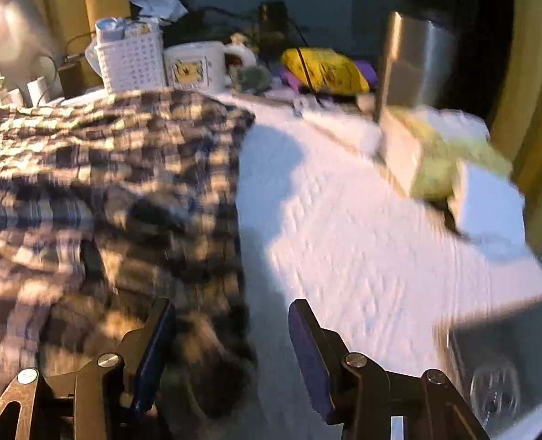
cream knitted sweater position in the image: No cream knitted sweater in this image
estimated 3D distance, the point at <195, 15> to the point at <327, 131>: 39.7 cm
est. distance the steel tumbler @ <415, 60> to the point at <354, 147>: 11.9 cm
